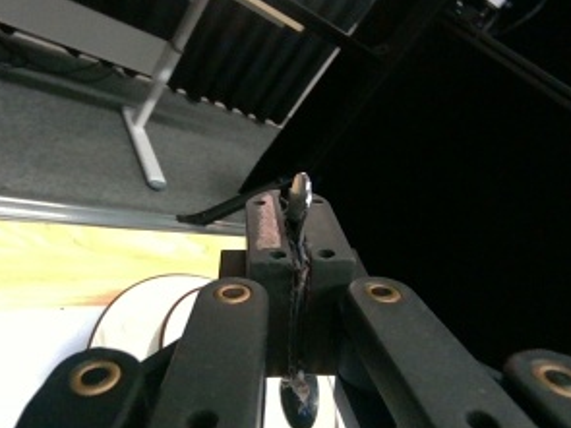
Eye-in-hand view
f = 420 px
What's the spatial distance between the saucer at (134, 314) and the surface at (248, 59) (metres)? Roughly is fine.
Looks like 2.21m.
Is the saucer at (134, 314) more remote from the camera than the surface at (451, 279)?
no
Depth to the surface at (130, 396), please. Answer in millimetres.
About 52mm.
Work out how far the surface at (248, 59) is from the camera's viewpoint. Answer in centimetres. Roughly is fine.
It's 228cm away.
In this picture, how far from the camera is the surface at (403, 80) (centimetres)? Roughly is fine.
Approximately 132cm.
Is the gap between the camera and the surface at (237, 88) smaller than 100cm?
no
